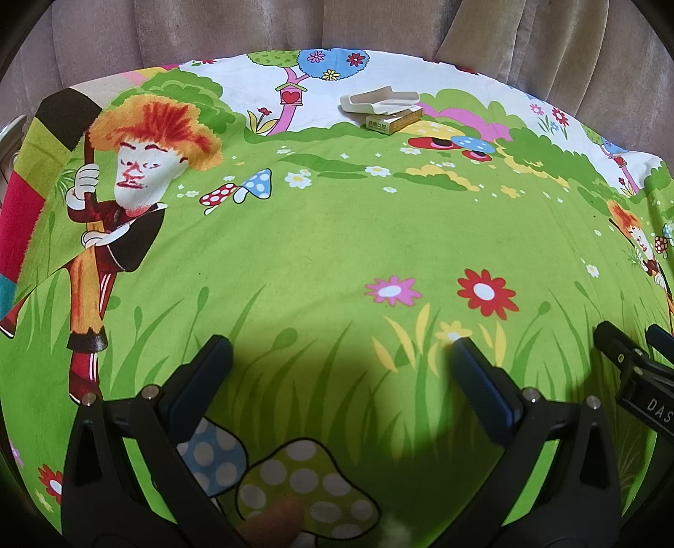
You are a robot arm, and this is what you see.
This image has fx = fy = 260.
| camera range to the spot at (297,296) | 13.0 cm |
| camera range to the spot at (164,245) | 14.4 cm |
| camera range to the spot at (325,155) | 21.1 cm |
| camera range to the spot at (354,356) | 11.1 cm |
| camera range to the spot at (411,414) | 9.5 cm |
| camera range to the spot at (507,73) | 27.8 cm |
